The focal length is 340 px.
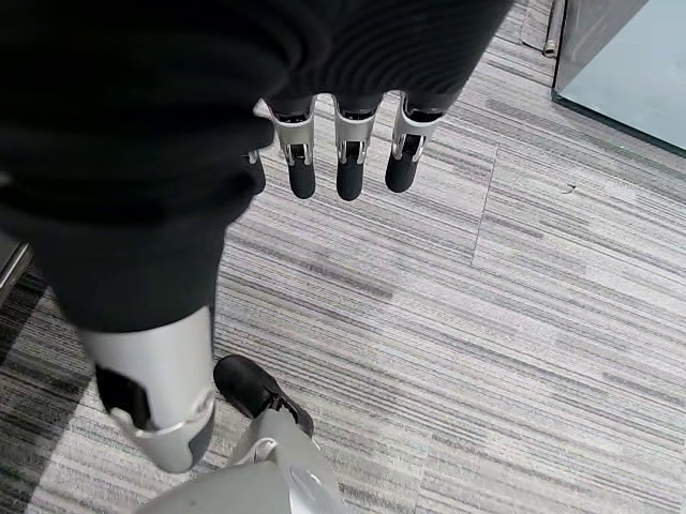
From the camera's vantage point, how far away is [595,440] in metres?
0.553

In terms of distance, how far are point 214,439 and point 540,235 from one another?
0.670 metres

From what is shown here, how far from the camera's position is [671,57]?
563 millimetres

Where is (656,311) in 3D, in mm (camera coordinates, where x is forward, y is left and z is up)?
(629, -620, -72)

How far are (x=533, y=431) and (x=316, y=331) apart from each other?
386mm

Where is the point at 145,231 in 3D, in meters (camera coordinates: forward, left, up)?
(0.050, 0.027, 0.006)

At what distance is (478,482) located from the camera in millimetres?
518

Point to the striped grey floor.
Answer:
[513, 322]

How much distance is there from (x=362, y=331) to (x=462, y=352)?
173mm

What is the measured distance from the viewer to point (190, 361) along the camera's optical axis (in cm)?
7.0

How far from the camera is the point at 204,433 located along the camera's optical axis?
0.110 metres

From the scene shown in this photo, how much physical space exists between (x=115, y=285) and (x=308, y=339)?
506 mm

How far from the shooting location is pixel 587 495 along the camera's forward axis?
0.528m

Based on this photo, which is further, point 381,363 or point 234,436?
point 381,363

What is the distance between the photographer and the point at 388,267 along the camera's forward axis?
1.955 ft

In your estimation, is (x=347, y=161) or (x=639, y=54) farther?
(x=639, y=54)

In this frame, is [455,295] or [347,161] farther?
[455,295]

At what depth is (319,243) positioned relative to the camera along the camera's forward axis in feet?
1.949
